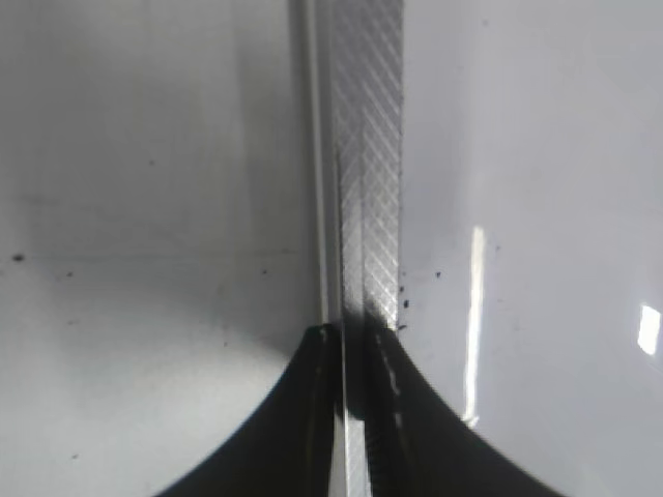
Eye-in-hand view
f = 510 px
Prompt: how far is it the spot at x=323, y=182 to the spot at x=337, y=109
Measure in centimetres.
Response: Roughly 1.6 centimetres.

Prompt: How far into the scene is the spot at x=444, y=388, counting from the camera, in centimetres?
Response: 14.3 centimetres or so.

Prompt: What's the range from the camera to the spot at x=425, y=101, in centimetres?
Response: Somewhere near 11.4 centimetres.

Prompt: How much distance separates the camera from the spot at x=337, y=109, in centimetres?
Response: 10.3 centimetres.

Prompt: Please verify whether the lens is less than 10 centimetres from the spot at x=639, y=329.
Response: No.

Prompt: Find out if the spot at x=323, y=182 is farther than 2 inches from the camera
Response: Yes.

